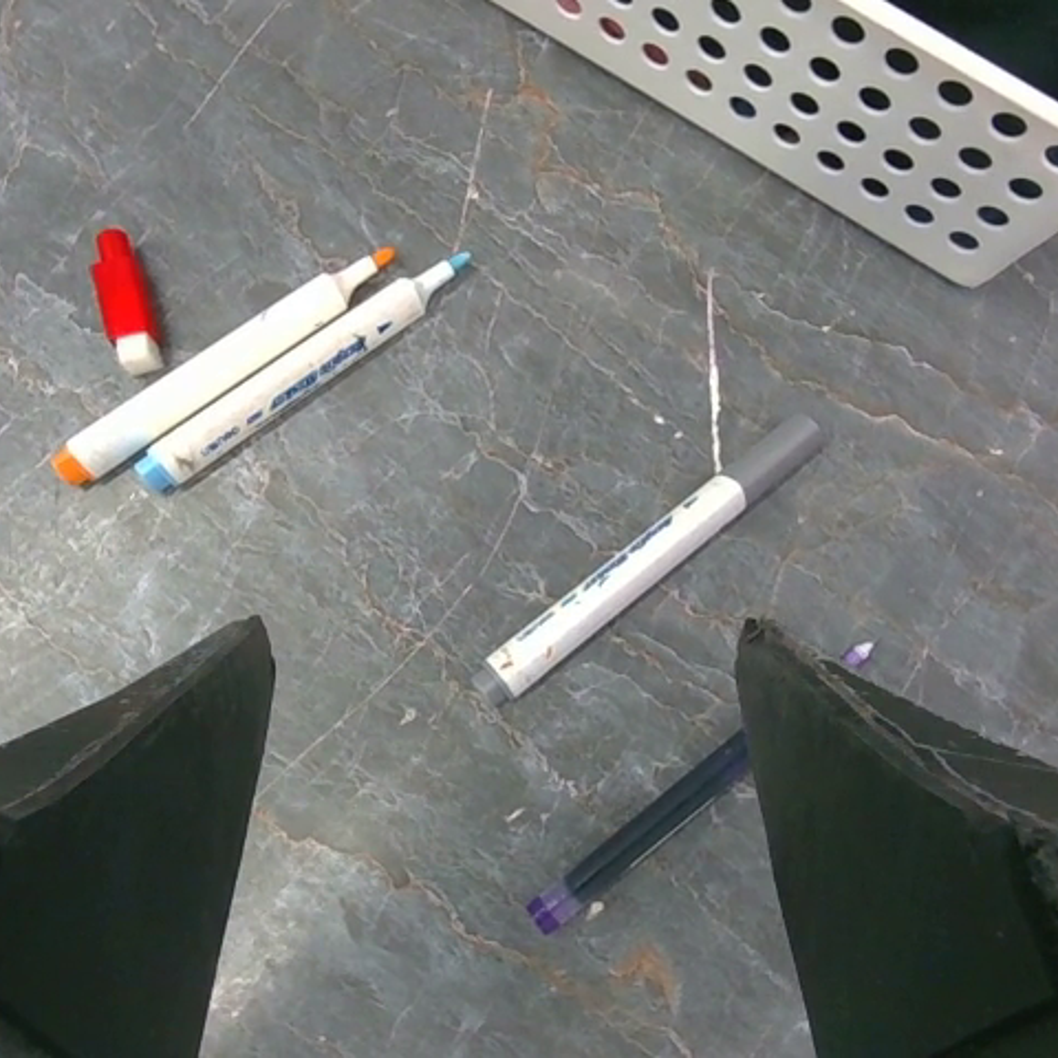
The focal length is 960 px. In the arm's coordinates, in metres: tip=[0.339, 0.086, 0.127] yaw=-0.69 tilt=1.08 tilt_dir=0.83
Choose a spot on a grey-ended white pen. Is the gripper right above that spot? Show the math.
Grey-ended white pen: at (781, 452)
Where the gripper would land: (468, 672)
Offset right in the image: about 0.090 m
Offset up in the image: about 0.062 m
Image right, in the arm's axes = (cos(yaw), sin(yaw)) = (cos(-0.69), sin(-0.69)) = (0.771, -0.637)
Image up, in the arm's axes = (-sin(yaw), cos(yaw)) = (0.637, 0.771)
Move = offset right * image right + offset up * image up = 0.090 * (0.771, -0.637) + 0.062 * (0.637, 0.771) = (0.109, -0.010) m
New position = tip + move = (0.339, 0.086) + (0.109, -0.010) = (0.448, 0.076) m
Distance to move = sqrt(0.109^2 + (-0.010)^2) = 0.109 m
Lined up (within 0.02 m)? 0.109 >= 0.02, so no
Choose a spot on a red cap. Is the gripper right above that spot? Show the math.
Red cap: at (117, 281)
Where the gripper would land: (468, 672)
Offset right in the image: about -0.098 m
Offset up in the image: about 0.107 m
Image right, in the arm's axes = (cos(yaw), sin(yaw)) = (cos(-0.69), sin(-0.69)) = (0.771, -0.637)
Image up, in the arm's axes = (-sin(yaw), cos(yaw)) = (0.637, 0.771)
Move = offset right * image right + offset up * image up = -0.098 * (0.771, -0.637) + 0.107 * (0.637, 0.771) = (-0.007, 0.145) m
New position = tip + move = (0.339, 0.086) + (-0.007, 0.145) = (0.332, 0.231) m
Distance to move = sqrt((-0.007)^2 + 0.145^2) = 0.145 m
Lined up (within 0.02 m)? 0.145 >= 0.02, so no
